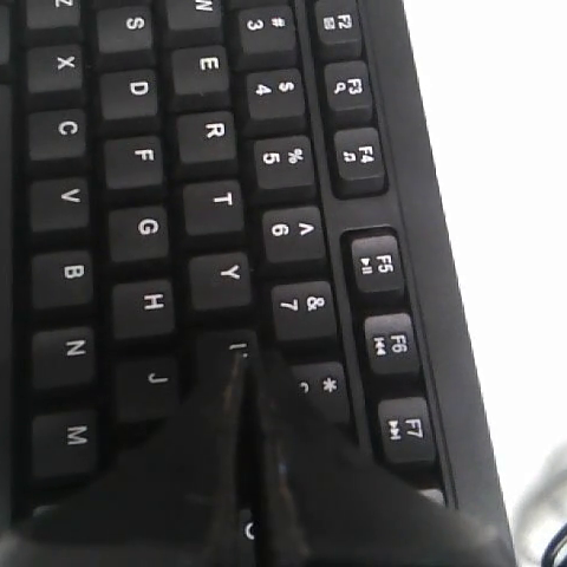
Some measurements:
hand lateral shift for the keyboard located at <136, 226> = left by 2.7 centimeters
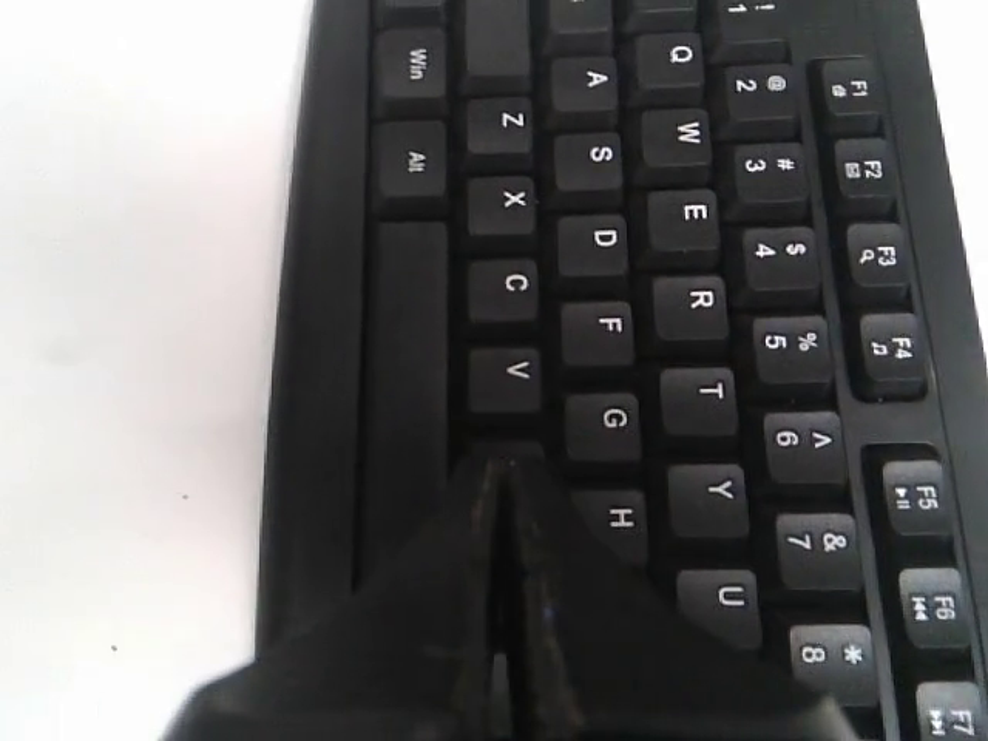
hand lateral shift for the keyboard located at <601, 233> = right by 2.2 centimeters
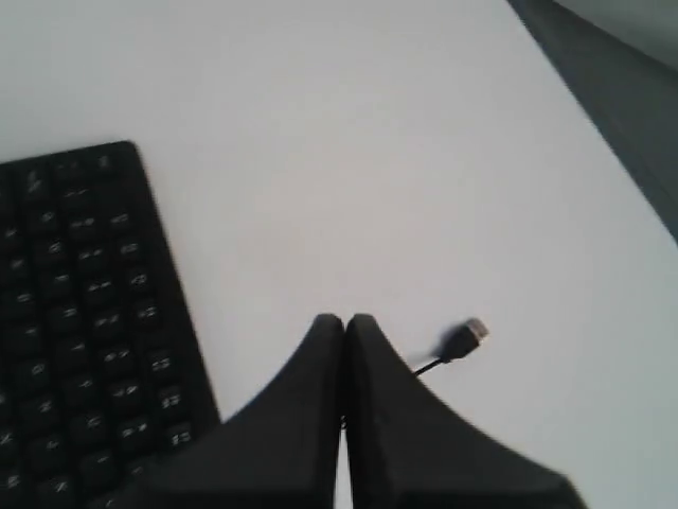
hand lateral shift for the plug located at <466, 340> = right by 8.1 centimeters
